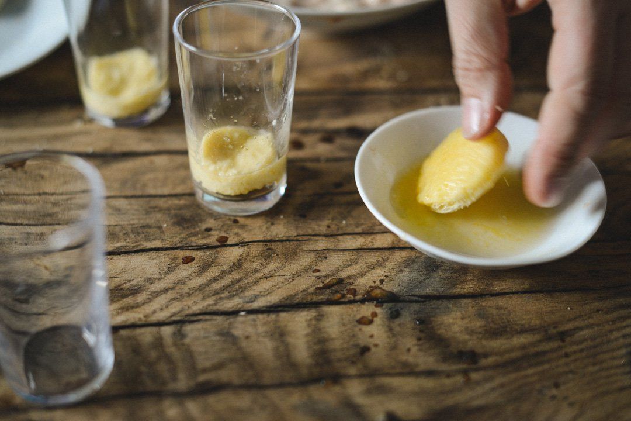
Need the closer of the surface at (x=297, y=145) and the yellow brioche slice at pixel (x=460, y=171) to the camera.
The yellow brioche slice at pixel (x=460, y=171), by the look of it.
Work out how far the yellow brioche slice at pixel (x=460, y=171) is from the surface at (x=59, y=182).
It comes to 19.2 cm.
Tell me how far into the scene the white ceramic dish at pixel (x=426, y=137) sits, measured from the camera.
Somewhere near 49.1 cm.
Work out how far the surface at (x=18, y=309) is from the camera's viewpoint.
It's 38.4 cm away.
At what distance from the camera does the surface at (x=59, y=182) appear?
Maybe 39.9 cm.
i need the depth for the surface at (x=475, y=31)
44.6 cm from the camera.
